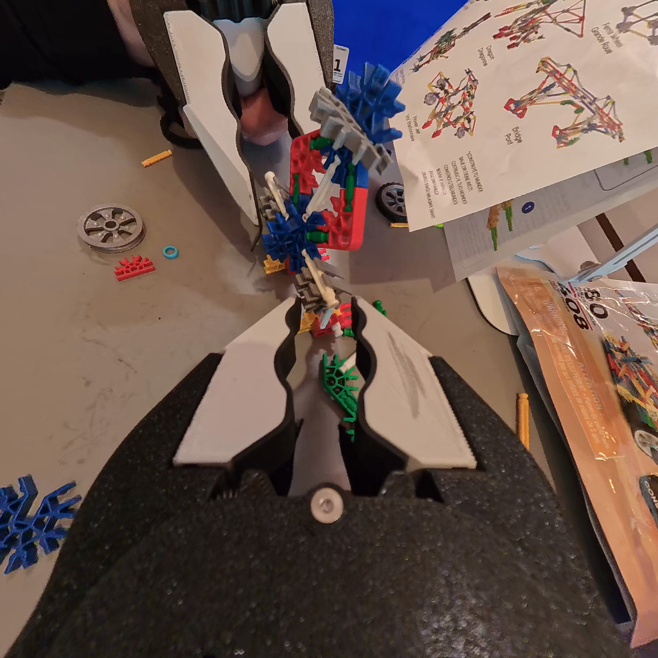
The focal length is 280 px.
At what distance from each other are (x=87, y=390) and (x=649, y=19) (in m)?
0.319

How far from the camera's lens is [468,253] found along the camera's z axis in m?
0.202

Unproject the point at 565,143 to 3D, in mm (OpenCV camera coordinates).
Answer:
(101, -79, 118)

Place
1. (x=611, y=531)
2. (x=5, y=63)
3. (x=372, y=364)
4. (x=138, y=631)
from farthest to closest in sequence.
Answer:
(x=5, y=63), (x=611, y=531), (x=372, y=364), (x=138, y=631)

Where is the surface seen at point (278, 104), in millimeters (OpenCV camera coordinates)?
(-33, -149, 183)

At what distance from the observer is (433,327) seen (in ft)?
0.727

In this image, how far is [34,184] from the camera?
19.6cm

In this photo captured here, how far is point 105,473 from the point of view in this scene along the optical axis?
0.062 meters

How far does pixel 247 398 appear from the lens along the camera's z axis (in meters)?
0.078

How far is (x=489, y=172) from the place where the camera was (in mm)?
131

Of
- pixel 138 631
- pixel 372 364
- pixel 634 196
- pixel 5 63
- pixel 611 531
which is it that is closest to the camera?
pixel 138 631

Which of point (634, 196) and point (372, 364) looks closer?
point (372, 364)

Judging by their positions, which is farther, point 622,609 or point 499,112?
point 622,609

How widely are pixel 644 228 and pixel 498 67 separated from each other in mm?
362

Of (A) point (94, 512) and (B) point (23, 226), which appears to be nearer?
(A) point (94, 512)

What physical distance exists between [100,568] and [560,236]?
15.78 inches

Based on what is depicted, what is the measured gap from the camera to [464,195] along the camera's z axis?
0.442 feet

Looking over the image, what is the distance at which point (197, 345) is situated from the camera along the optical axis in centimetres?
17.8

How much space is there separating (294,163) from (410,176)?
6.3 centimetres

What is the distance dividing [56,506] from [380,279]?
23.5 cm

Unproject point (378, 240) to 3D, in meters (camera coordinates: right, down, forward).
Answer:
(0.044, -0.079, 0.245)

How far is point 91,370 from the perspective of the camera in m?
0.160

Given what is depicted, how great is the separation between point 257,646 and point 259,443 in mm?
34
